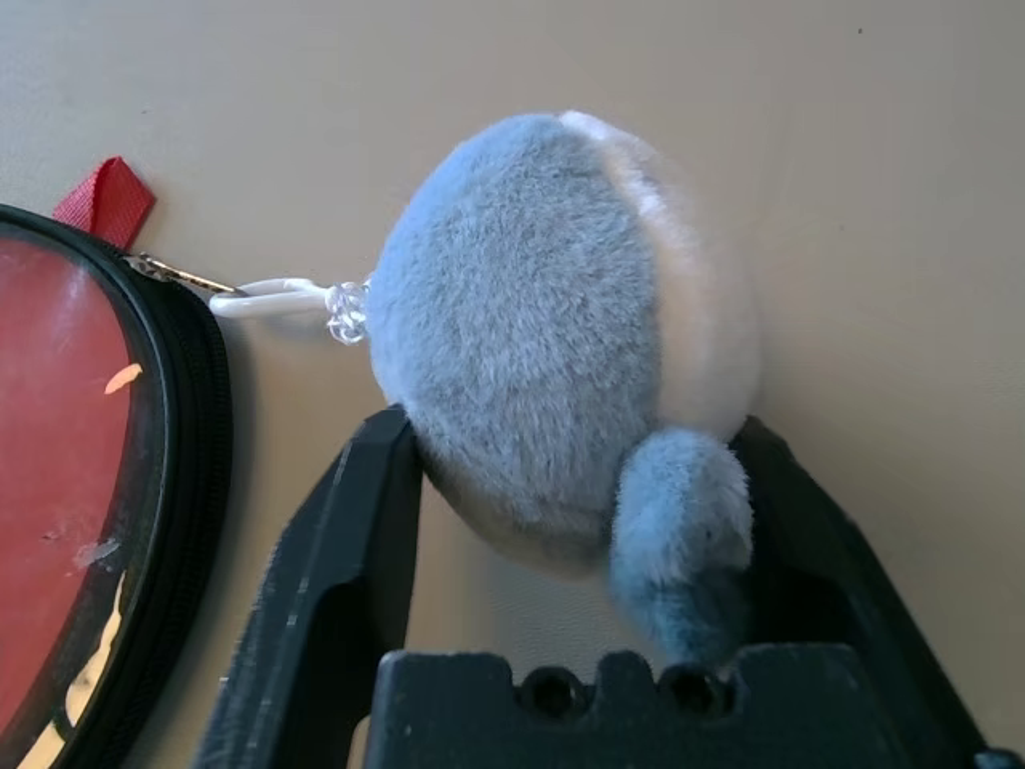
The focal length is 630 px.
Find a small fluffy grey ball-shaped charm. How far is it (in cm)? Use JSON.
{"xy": [561, 401], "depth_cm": 8.3}
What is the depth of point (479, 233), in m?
0.097
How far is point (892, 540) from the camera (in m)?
0.139
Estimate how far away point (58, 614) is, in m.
0.137
